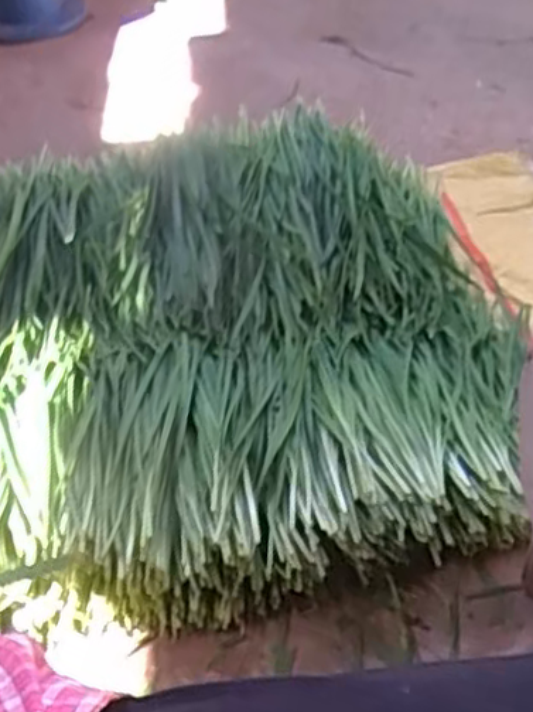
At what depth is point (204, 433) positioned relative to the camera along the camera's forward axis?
85.2 cm

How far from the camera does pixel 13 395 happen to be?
0.93m

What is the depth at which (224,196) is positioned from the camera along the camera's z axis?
1.18 m

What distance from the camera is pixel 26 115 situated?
1546 mm

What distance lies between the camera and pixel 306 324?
1.00m

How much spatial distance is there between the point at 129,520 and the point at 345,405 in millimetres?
237

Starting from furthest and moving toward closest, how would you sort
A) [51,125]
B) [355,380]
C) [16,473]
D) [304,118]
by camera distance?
1. [51,125]
2. [304,118]
3. [355,380]
4. [16,473]

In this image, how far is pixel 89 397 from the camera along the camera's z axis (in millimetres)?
914

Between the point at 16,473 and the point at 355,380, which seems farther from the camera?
the point at 355,380

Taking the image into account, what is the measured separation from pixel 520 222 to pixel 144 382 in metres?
0.64

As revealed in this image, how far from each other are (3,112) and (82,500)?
3.266 ft

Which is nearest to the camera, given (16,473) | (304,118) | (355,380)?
(16,473)

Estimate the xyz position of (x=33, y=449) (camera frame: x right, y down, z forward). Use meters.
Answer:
(-0.224, 0.089, 0.859)

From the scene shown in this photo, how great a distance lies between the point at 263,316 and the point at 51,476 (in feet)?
0.98

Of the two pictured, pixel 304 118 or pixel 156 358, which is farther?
pixel 304 118

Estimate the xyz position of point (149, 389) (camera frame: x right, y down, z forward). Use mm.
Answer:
(-119, 34, 905)

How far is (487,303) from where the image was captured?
3.677 ft

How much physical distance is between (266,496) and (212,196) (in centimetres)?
50.5

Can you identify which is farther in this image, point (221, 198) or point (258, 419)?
point (221, 198)

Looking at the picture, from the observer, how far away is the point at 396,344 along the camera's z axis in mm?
986

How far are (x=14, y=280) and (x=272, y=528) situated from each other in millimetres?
458

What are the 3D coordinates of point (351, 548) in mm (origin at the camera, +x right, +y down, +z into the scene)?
(72, 164, 776)

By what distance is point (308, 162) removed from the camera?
1191 millimetres
